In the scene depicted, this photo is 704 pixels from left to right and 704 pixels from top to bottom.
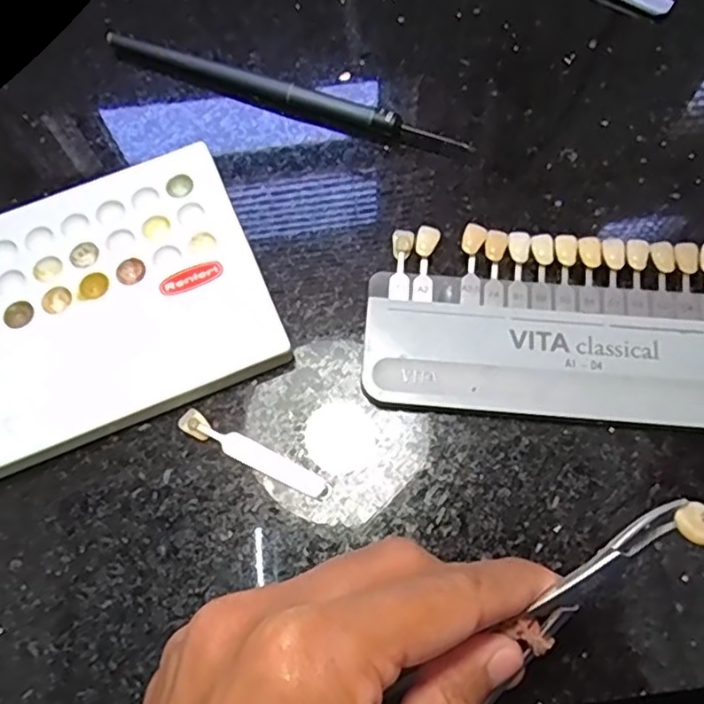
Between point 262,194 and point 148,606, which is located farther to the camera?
point 262,194

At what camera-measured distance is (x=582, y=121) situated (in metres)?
0.26

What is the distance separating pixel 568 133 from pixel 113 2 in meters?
0.21

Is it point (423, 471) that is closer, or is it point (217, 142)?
point (423, 471)

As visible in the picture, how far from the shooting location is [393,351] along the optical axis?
0.727ft

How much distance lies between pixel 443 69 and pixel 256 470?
18.3 centimetres

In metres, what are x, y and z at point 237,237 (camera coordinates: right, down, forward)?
(-0.042, -0.042, 0.235)

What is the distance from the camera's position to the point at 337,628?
13.3 centimetres

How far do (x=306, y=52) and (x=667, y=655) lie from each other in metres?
0.26

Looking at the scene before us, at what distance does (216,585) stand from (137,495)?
4.0 cm

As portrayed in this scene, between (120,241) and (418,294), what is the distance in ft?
0.36

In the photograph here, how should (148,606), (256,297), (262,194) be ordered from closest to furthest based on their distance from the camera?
(148,606) < (256,297) < (262,194)

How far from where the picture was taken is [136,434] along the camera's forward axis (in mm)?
221

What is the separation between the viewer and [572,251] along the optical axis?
0.757ft

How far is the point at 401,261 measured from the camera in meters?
0.24

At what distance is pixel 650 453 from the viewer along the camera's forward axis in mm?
215

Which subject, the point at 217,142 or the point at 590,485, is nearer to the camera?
the point at 590,485

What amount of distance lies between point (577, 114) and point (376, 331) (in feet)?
0.41

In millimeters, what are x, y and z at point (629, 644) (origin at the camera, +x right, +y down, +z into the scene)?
(85, 89, 195)

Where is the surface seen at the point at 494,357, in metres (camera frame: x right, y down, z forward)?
(0.049, 0.002, 0.220)

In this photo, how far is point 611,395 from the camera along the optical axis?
21.5 centimetres

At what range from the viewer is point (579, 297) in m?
0.23

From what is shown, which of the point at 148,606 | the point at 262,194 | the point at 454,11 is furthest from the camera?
the point at 454,11
